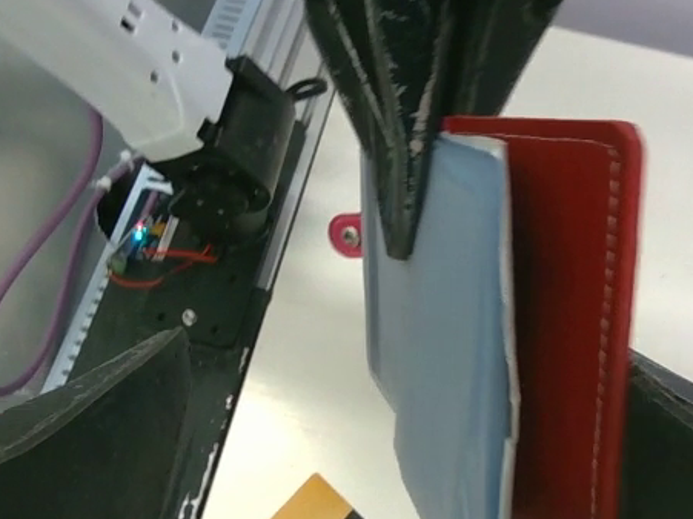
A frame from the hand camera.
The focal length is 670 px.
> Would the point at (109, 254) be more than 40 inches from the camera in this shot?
No.
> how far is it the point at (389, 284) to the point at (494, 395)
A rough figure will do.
4 inches.
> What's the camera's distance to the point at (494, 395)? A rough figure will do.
5 inches.
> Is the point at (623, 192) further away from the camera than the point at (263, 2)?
No.
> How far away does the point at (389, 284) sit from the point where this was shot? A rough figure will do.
8 inches.
